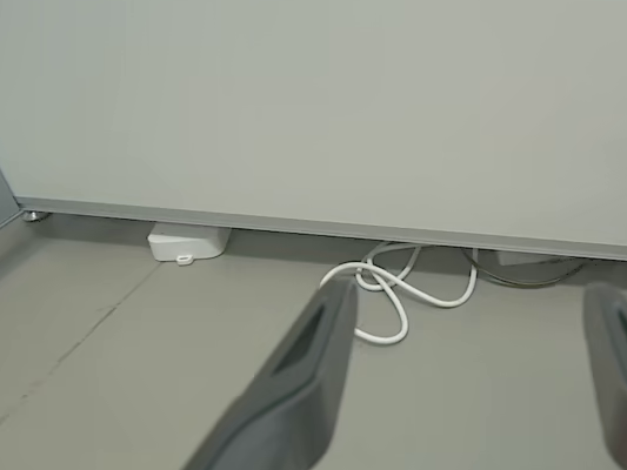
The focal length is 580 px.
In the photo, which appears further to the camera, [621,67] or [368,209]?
[368,209]

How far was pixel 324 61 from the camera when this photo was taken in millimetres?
603

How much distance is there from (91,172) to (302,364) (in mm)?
783

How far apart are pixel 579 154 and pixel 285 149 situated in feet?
1.064

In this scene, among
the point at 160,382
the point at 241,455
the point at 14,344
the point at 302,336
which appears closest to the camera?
the point at 241,455

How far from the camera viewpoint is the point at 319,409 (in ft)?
0.279

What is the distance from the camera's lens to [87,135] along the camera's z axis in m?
0.780

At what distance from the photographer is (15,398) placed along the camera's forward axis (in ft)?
2.244

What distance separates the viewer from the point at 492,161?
0.589m

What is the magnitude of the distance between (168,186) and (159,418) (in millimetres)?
293

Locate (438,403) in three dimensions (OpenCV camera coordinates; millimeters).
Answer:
(121, 171, 561)

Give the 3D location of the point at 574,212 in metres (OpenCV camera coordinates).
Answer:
(0.278, -0.027, 0.583)

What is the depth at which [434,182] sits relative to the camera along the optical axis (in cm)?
63.1

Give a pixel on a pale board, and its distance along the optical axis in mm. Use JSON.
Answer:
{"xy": [375, 27], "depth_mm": 561}

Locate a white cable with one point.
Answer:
[386, 297]

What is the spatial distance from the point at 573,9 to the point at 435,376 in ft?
1.252

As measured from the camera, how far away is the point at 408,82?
579 mm

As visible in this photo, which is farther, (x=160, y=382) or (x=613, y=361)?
(x=160, y=382)

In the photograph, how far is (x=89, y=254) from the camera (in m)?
0.894
